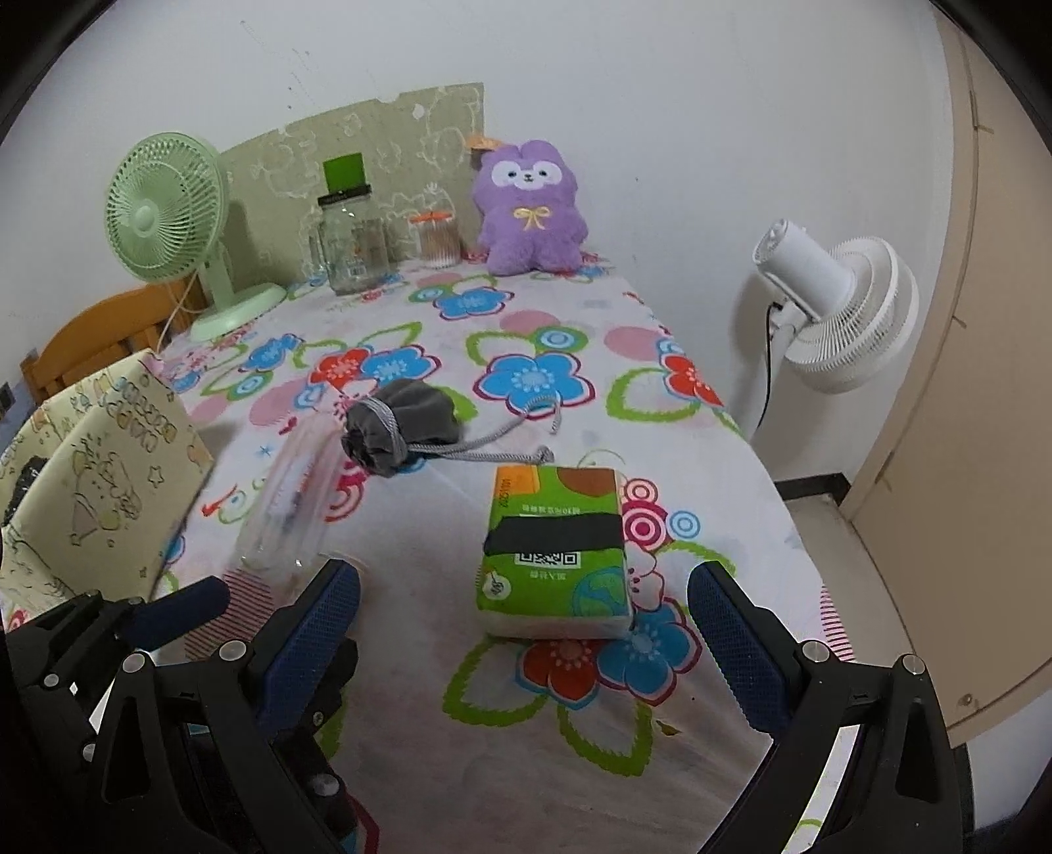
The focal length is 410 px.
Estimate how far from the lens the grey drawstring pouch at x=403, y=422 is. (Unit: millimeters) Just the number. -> 196
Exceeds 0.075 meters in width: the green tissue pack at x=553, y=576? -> no
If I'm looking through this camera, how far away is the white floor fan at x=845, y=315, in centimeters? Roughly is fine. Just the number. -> 42
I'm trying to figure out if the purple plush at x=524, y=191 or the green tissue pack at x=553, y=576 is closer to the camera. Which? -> green tissue pack
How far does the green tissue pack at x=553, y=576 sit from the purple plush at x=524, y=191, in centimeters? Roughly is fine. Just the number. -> 46
